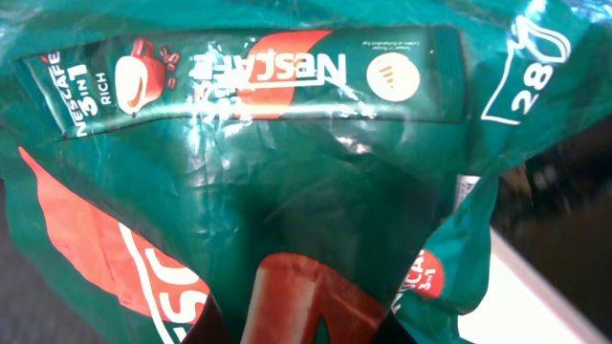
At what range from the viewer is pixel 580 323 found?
39.1 cm

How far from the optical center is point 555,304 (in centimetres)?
40.0
